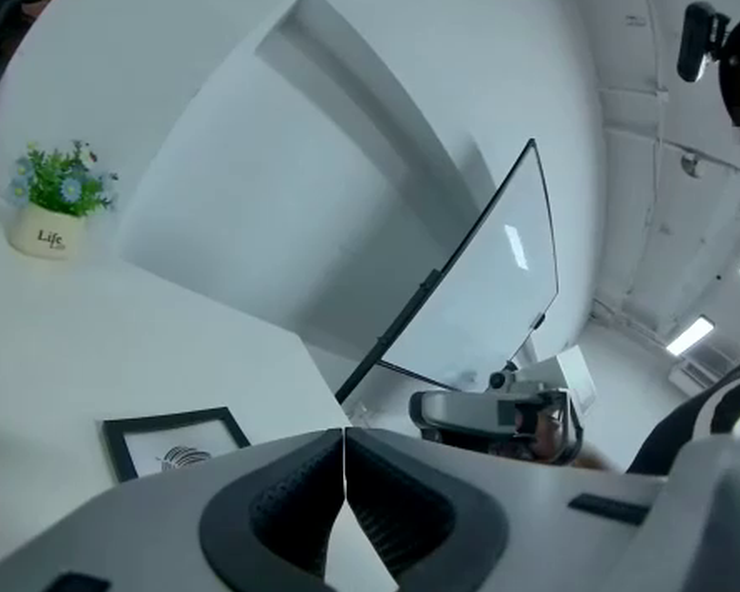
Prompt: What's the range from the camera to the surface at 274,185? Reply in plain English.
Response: Relative to the camera, the surface at 274,185 sits at a depth of 0.643 m.

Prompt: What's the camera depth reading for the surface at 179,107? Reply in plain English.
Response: The z-distance from the camera to the surface at 179,107 is 0.318 m.

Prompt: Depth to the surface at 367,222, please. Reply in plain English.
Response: In camera coordinates, the surface at 367,222 has a depth of 0.863 m.

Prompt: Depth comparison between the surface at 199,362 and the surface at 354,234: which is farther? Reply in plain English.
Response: Between the surface at 199,362 and the surface at 354,234, the greater distance from the camera belongs to the surface at 354,234.

